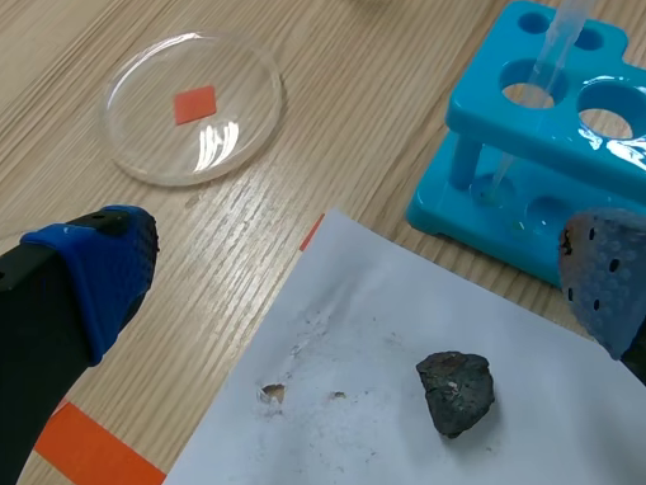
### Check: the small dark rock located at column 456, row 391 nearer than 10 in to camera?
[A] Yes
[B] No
A

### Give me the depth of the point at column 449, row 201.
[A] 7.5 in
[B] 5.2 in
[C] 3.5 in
A

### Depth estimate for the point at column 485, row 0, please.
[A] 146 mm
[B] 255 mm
B

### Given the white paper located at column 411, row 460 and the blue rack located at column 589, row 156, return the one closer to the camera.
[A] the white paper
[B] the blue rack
B

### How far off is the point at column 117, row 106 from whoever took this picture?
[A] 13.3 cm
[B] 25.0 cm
B

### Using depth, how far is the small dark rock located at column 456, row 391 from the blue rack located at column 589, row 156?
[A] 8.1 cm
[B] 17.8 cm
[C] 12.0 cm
A

